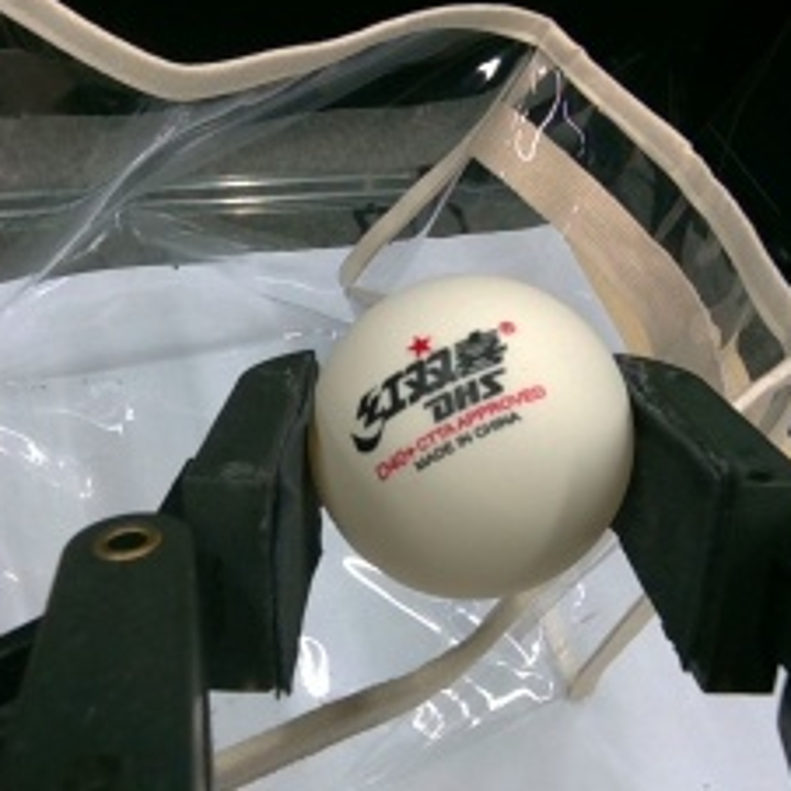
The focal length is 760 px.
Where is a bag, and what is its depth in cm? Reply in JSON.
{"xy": [106, 222], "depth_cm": 29.4}
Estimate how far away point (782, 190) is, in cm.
149.9
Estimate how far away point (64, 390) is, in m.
0.35
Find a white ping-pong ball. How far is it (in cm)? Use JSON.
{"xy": [470, 432], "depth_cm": 8.4}
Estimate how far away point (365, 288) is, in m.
0.39
